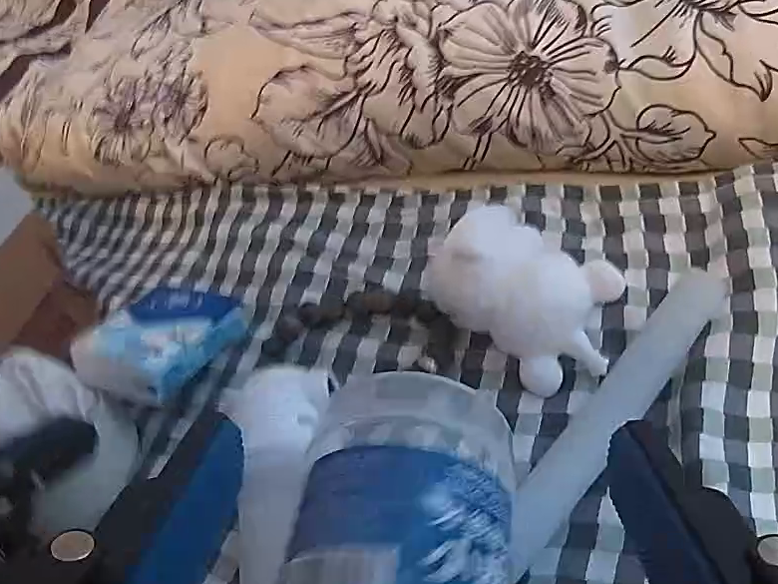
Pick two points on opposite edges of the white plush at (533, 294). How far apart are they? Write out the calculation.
Physical size ≈ 7.6 cm
Edges: (456, 223), (605, 360)
Size in pixels = √((605 - 456)² + (360 - 223)²) = 202 px
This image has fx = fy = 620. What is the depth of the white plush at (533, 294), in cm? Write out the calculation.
Depth = focal length × physical size / size in pixels = 620 × 7.6 / 202 = 23.3 cm
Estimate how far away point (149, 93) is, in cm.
37.9
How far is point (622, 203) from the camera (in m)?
0.274
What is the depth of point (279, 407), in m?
0.207
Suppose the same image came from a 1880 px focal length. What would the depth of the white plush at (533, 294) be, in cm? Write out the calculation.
Depth = focal length × physical size / size in pixels = 1880 × 7.6 / 202 = 70.7 cm
